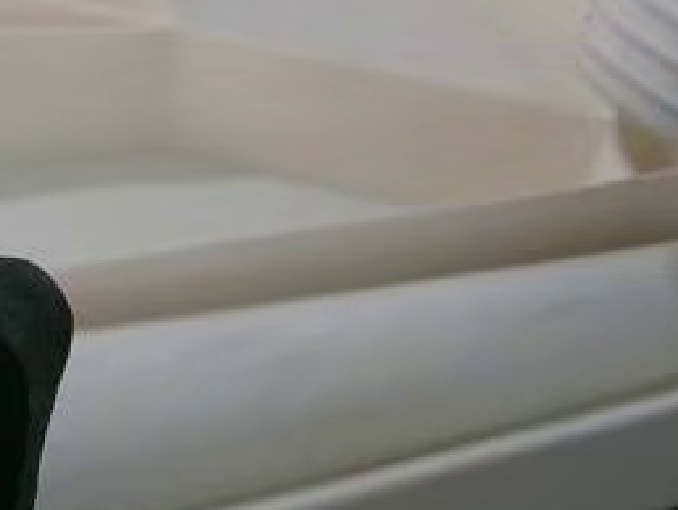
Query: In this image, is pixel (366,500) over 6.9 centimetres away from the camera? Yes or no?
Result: yes
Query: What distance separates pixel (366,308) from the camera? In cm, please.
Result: The depth is 16 centimetres.
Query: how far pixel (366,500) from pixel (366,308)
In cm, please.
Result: It comes to 3 centimetres.
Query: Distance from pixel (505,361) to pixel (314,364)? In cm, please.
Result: Approximately 3 centimetres.
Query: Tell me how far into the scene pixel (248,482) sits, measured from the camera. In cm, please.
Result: It's about 14 centimetres away.
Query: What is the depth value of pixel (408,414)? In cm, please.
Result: It's about 15 centimetres away.
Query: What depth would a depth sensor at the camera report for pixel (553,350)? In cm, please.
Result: It's 16 centimetres away.
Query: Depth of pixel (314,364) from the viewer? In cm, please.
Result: Pixel (314,364) sits about 15 centimetres away.
